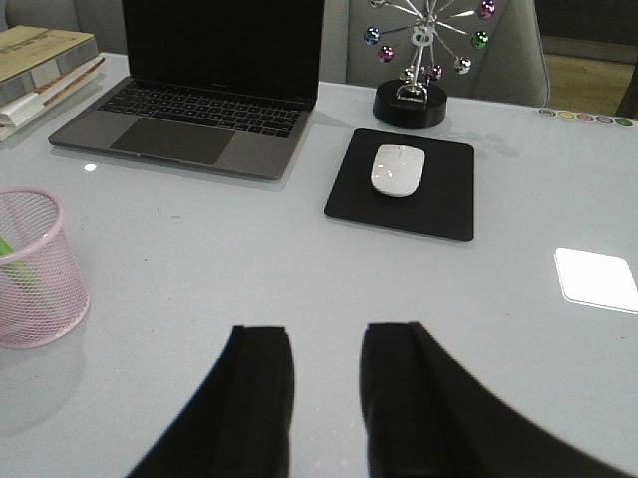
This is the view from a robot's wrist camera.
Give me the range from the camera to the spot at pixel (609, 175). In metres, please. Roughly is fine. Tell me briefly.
The estimated depth of the spot at pixel (609, 175) from the camera is 0.63 metres.
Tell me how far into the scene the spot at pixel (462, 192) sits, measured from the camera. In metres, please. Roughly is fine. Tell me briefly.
Seen from the camera, the spot at pixel (462, 192) lies at a depth of 0.59 metres.
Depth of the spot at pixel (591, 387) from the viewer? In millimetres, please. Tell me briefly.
Looking through the camera, the spot at pixel (591, 387) is about 394 millimetres away.
